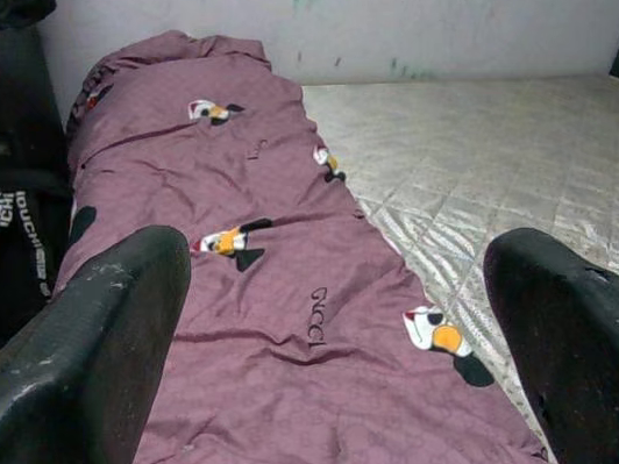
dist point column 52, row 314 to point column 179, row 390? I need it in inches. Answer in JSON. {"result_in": 18}
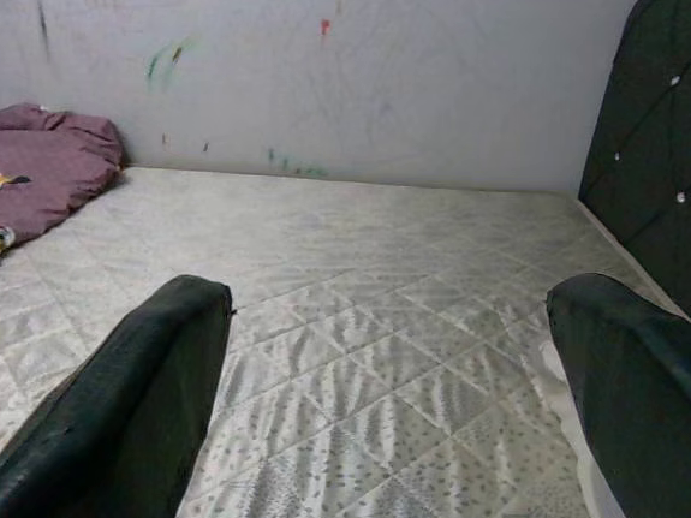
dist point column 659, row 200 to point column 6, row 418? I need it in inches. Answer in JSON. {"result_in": 42}
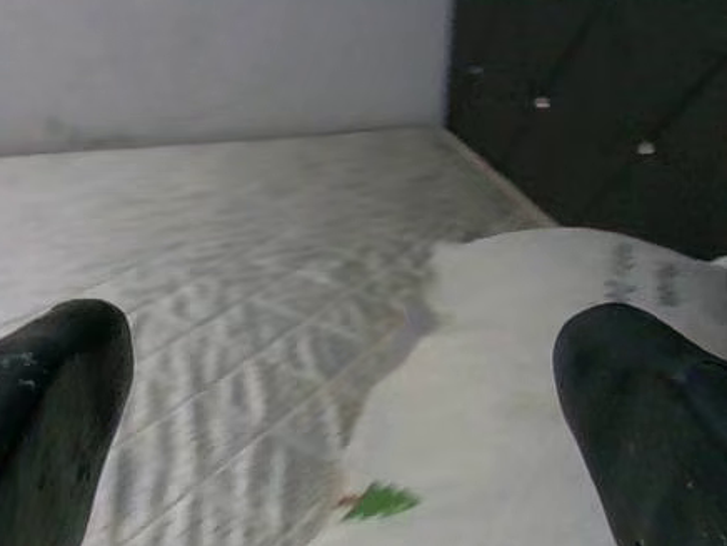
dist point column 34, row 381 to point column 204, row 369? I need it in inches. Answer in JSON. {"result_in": 27}
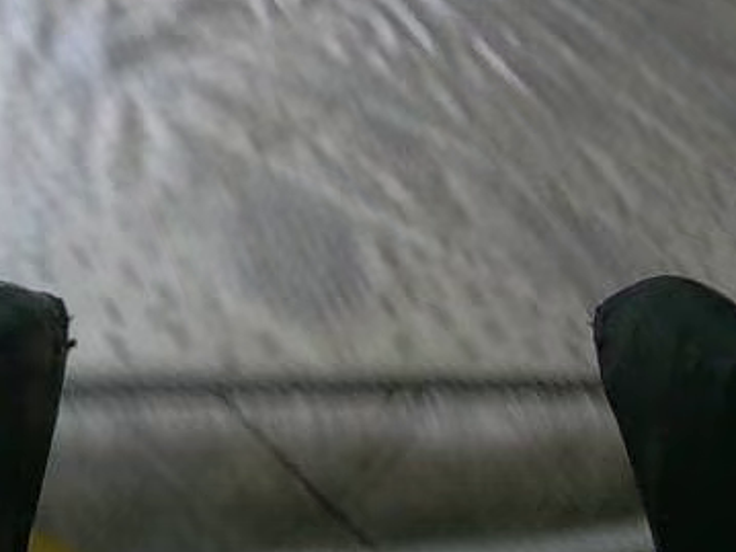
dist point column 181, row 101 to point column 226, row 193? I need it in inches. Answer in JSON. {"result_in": 3}
